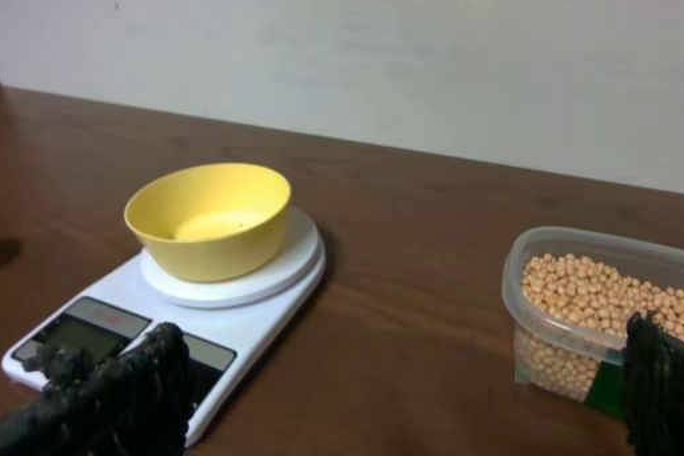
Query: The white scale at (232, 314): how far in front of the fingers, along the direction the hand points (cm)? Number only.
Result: 17.8
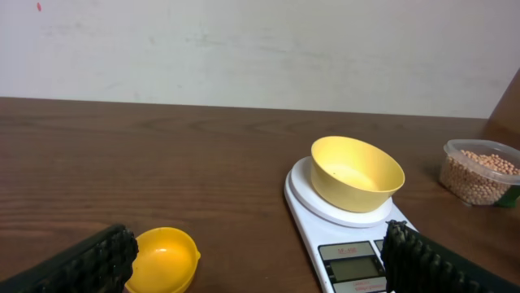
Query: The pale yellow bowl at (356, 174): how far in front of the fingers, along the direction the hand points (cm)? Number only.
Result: 25.1
